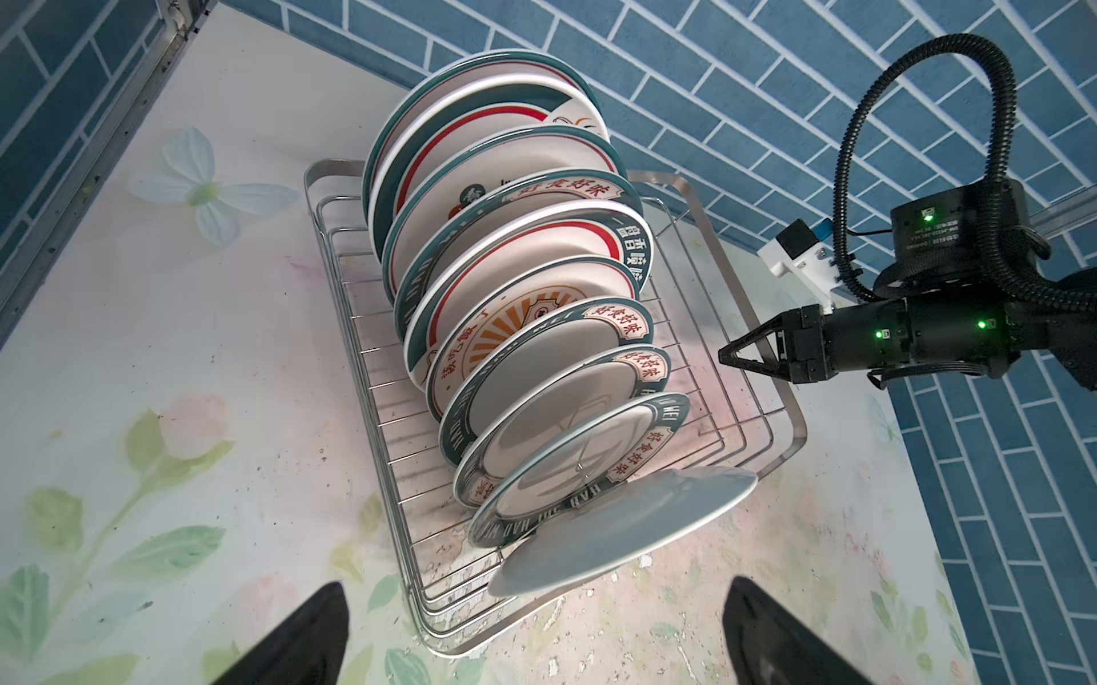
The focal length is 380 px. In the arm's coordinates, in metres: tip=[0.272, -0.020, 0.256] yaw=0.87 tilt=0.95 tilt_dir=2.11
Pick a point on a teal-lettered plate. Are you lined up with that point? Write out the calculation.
Teal-lettered plate: pixel (424, 248)
Going straight down, the gripper lands at: (402, 572)
Offset right in the image: about -0.025 m, after correcting for the viewing angle (in raw pixels, the point is right of the landing spot)
Offset up in the image: about 0.165 m
Image right, in the arm's axes = (cos(yaw), sin(yaw)) = (cos(0.87), sin(0.87)) = (0.645, 0.764)
Image up, in the arm's axes = (-sin(yaw), cos(yaw)) = (-0.764, 0.645)
Move = offset right * image right + offset up * image up = -0.025 * (0.645, 0.764) + 0.165 * (-0.764, 0.645) = (-0.142, 0.087) m
New position = tip + move = (0.272, -0.020) + (-0.142, 0.087) = (0.130, 0.067) m
Distance to move = sqrt((-0.142)^2 + 0.087^2) = 0.167 m
Lined up (within 0.02 m)? 0.167 >= 0.02, so no
